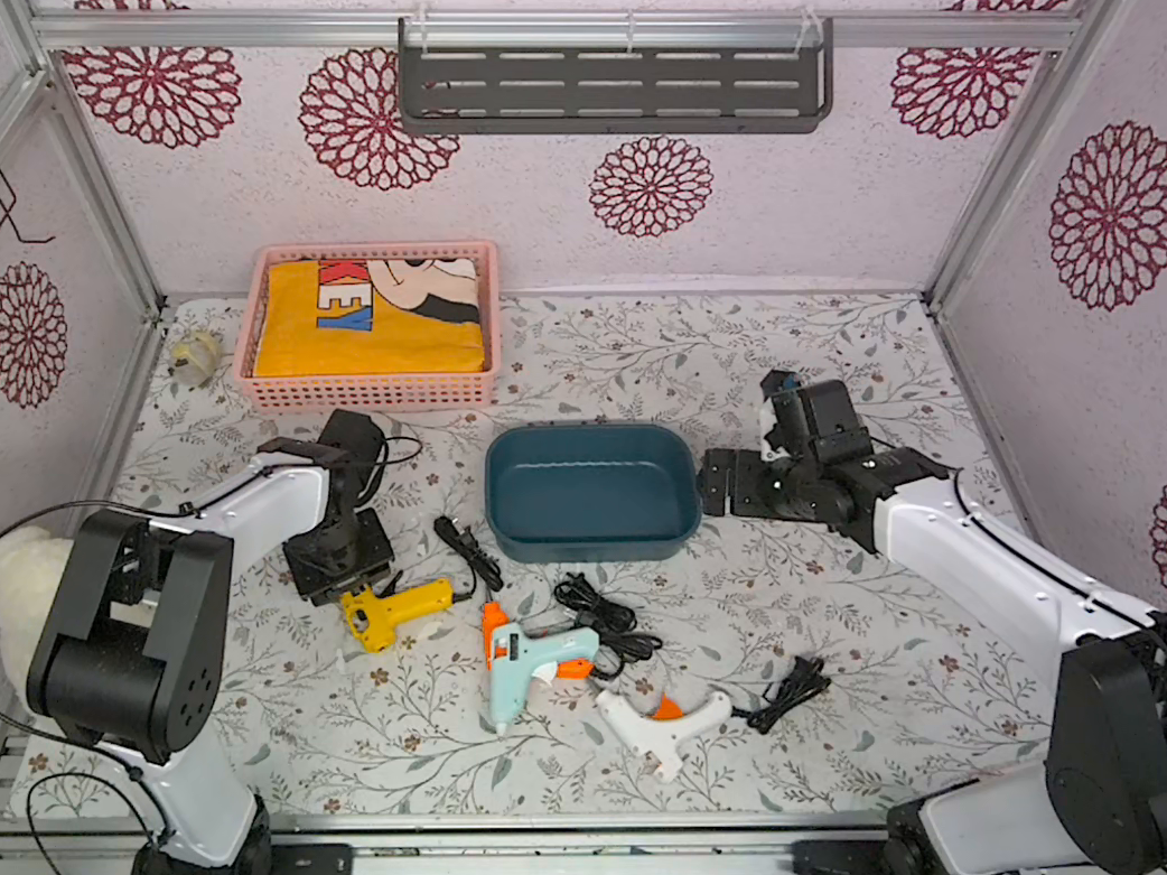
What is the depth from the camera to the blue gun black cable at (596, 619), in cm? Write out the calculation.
Opposite edges: (560, 577), (631, 661)
Actual size ≈ 11.6 cm
Apparent size = √((631 − 560)² + (661 − 577)²) = 110 px
Focal length ≈ 830 px
Distance = focal length × actual size / apparent size = 830 × 11.6 / 110 = 87.5 cm
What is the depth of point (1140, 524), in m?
0.90
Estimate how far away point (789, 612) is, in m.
0.93
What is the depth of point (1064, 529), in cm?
102.7
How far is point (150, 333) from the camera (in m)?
1.26
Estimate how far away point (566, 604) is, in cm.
91.5
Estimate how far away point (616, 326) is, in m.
1.21
